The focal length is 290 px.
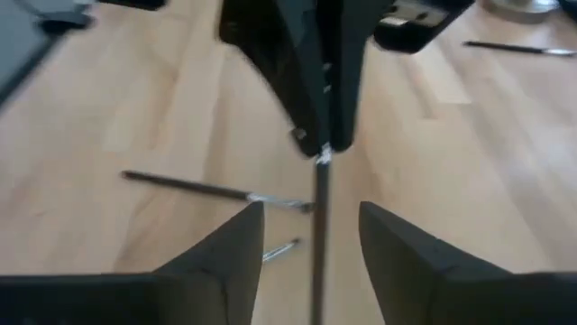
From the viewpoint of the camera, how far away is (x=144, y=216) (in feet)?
0.689

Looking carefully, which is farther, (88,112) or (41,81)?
(41,81)

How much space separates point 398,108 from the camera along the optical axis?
0.298 metres

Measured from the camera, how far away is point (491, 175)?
0.250 metres

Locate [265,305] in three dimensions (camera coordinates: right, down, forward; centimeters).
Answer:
(-1.2, 8.6, 17.7)

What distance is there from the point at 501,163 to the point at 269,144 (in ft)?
0.684

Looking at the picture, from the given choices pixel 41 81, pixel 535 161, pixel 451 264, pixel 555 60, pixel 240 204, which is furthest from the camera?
pixel 555 60

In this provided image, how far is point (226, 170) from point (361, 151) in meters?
0.119

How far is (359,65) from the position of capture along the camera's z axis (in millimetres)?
107

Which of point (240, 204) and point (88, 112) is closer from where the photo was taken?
point (240, 204)

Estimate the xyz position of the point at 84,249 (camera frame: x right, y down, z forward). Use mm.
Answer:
(-134, 57, 192)

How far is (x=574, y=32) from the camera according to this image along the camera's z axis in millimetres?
423

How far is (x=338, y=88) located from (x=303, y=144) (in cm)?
2.3

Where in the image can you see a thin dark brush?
(317, 236)

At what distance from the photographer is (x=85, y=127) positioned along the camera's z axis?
261mm

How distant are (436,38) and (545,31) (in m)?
0.178

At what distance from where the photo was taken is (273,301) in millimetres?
179

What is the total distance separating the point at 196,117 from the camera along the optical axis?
0.903 feet
